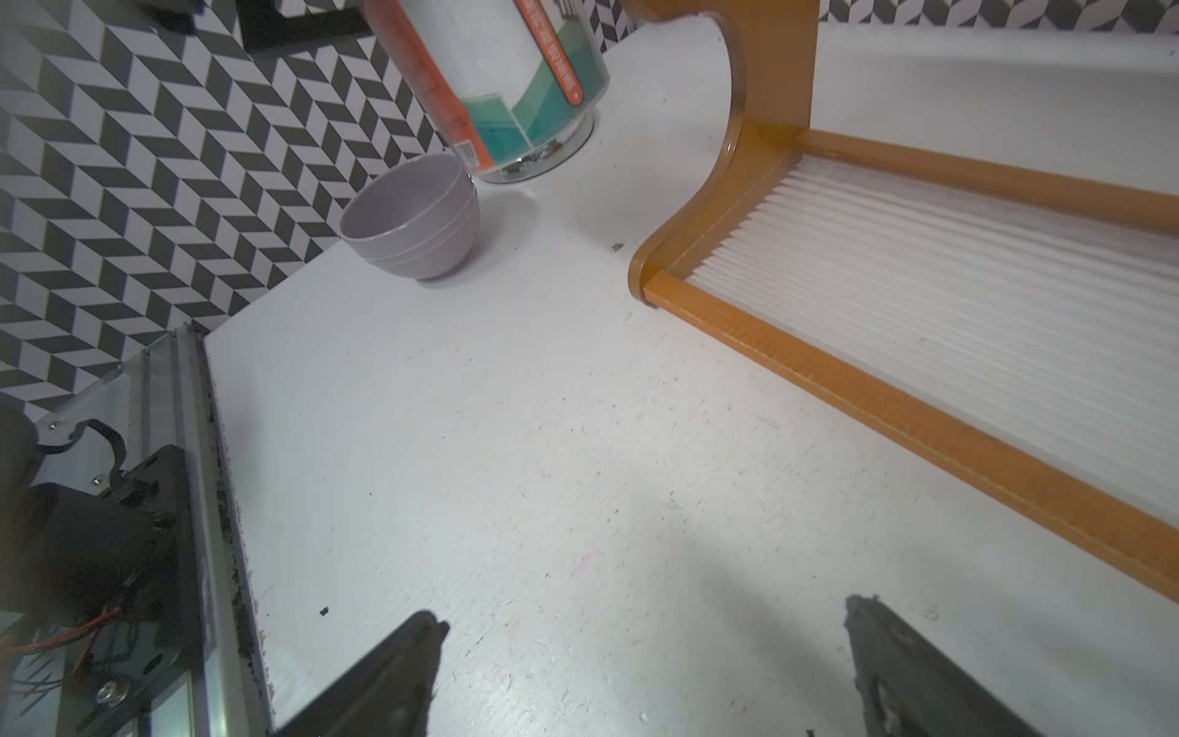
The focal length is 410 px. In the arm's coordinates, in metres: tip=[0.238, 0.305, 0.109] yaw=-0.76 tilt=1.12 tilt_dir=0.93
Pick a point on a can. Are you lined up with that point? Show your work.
Can: pixel (511, 82)
Going straight down, the gripper lands at: (678, 662)
Gap right in the picture ≈ -0.039 m
Gap up in the picture ≈ 0.186 m
Picture right, in the arm's axes = (cos(yaw), sin(yaw)) = (cos(-0.76), sin(-0.76)) = (0.725, -0.689)
Picture up, in the arm's axes = (-sin(yaw), cos(yaw)) = (0.689, 0.725)
Move = gap right × picture right + gap up × picture up = -0.039 × (0.725, -0.689) + 0.186 × (0.689, 0.725) = (0.100, 0.162) m
New position = tip + move = (0.238, 0.305) + (0.100, 0.162) = (0.338, 0.467) m
Length of the move = √(0.100² + 0.162²) = 0.190 m
Lined up (within 0.02 m)? 0.190 ≥ 0.02, so no
